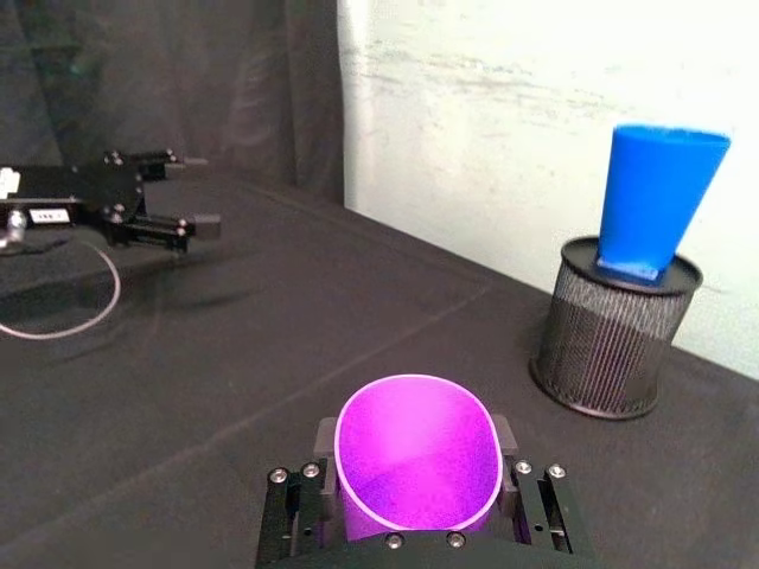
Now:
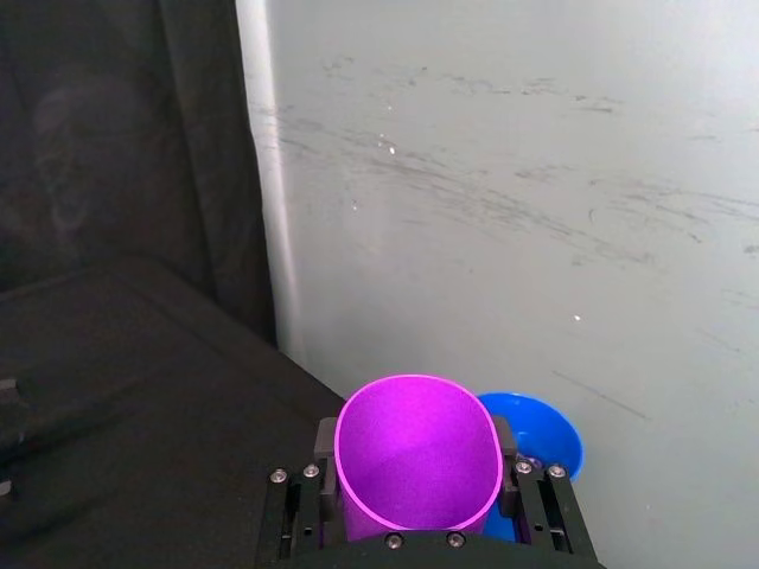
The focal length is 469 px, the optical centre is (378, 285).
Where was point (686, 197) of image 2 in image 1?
out of view
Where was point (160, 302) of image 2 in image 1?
[267, 193]
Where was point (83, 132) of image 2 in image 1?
[204, 44]
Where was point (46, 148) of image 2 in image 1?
[174, 56]
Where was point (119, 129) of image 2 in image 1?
[233, 45]
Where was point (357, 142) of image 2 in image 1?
[443, 66]
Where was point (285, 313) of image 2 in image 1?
hidden
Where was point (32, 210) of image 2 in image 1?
[156, 113]
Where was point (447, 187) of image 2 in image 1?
[533, 94]
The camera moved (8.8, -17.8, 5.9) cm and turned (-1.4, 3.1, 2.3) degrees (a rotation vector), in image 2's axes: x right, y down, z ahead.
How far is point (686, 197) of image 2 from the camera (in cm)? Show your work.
In image 1: out of view, so can't triangulate
Depth by eye ≈ 43.8 cm
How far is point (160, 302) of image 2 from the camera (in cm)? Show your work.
In image 1: (267, 193)
Lens distortion: small
With the camera's turn undone = (267, 193) rotated by (1.4, -3.1, -2.3) degrees = (235, 185)
Parallax in y = 185 - 302 = -117 px
Pixels from centre = 185 - 285 = -100 px
Depth = (focal length · move down - pixels from centre · move ahead) / parallax = (469 · (-17.8) - (-100) · 5.9) / (-117) = (-8348.2 - (-590)) / (-117) = -7758.2 / (-117) = 66.3 cm
